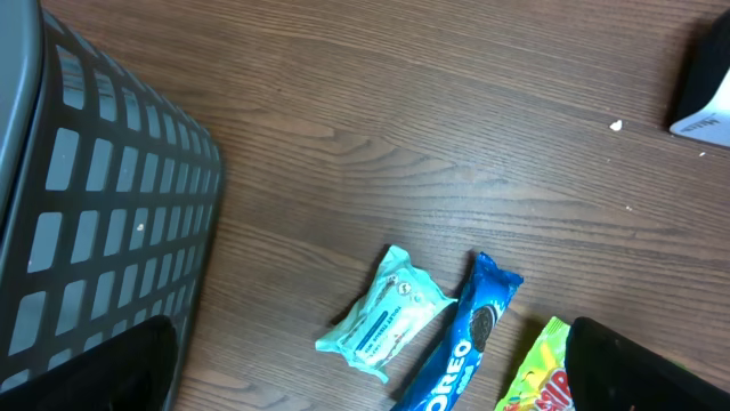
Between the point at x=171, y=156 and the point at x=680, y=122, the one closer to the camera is the point at x=171, y=156.
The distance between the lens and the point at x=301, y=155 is 0.393 meters.
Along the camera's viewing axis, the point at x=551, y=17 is 0.382 meters out.
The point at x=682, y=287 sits 0.380 meters from the camera.
